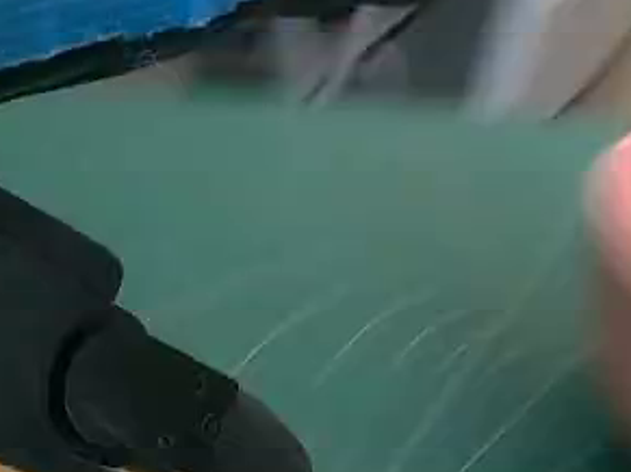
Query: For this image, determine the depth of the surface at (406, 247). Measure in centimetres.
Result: 40.1 centimetres
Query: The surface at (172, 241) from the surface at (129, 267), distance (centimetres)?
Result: 2.6 centimetres
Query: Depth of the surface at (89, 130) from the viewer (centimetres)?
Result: 43.2 centimetres
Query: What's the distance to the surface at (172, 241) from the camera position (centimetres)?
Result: 37.2 centimetres
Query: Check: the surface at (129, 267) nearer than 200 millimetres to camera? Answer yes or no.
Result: no
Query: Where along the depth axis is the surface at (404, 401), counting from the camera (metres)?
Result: 0.319 metres
